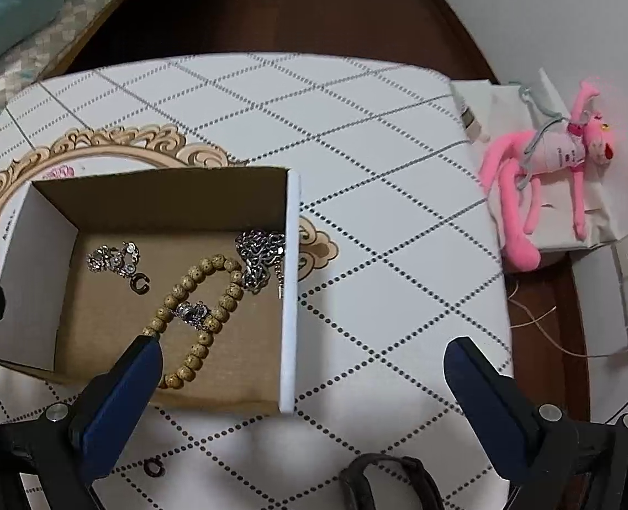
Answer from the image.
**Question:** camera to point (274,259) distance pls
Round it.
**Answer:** I'd estimate 22 centimetres.

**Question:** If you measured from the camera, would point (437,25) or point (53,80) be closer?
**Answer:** Point (53,80) is closer.

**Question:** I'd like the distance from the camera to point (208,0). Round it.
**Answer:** The camera is 112 centimetres from point (208,0).

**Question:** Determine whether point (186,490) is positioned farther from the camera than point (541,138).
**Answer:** No.

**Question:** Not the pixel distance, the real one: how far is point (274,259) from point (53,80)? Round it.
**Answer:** Roughly 39 centimetres.

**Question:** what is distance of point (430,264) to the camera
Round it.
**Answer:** Depth: 23 centimetres.

